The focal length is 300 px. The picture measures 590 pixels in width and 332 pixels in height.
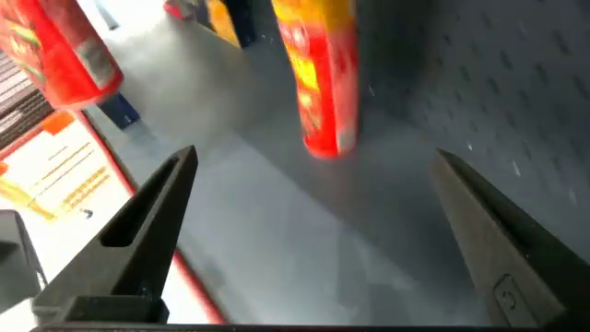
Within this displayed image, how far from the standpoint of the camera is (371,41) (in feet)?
1.068

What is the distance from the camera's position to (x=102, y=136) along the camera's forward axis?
0.440m

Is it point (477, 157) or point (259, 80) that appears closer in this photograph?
point (477, 157)

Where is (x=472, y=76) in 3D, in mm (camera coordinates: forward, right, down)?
(245, 147, -74)

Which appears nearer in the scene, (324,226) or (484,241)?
(484,241)

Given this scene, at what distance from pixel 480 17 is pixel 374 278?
0.225 meters

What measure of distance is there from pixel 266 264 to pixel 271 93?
23.8 cm

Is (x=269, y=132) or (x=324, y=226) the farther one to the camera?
(x=269, y=132)

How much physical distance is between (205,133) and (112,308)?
14.34 inches

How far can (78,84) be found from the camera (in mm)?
251

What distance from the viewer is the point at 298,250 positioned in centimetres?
30.3

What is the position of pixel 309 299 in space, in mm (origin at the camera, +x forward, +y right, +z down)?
(276, 15, 120)

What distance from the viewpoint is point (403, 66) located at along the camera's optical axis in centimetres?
30.7

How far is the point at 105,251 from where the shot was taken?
0.242 ft

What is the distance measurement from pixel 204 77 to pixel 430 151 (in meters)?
0.343

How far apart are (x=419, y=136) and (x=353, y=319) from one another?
20.8cm

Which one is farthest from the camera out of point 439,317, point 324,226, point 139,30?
point 139,30

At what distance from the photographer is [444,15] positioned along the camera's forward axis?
0.776 ft

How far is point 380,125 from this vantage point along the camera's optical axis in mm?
367

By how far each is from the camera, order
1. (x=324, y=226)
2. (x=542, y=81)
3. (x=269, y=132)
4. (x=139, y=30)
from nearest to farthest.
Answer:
(x=542, y=81) < (x=324, y=226) < (x=269, y=132) < (x=139, y=30)

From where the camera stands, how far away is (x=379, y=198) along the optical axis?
321 mm

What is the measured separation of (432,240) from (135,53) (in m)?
0.556

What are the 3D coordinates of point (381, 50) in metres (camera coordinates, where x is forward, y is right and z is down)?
(0.319, 0.094, -0.124)
